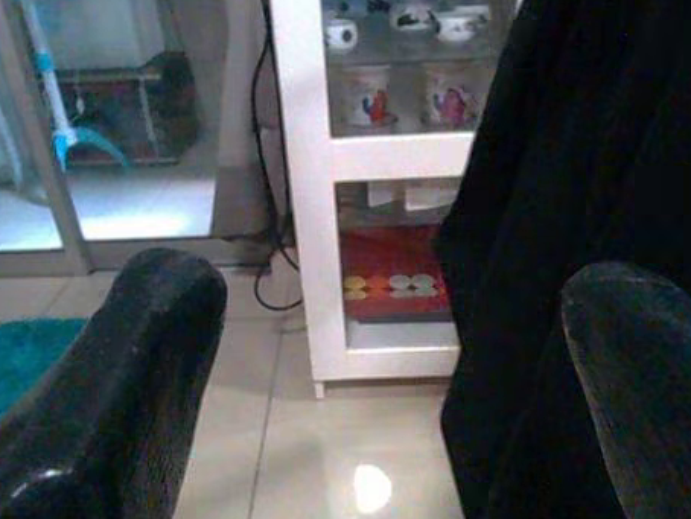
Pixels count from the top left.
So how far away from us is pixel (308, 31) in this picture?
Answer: Around 73.1 centimeters.
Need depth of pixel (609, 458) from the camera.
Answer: Around 9.1 centimeters.
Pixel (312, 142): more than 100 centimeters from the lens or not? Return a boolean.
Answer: False
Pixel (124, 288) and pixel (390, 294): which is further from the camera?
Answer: Pixel (390, 294).
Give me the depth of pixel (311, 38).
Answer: Around 73.7 centimeters.
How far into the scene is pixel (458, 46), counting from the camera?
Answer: Around 81.8 centimeters.
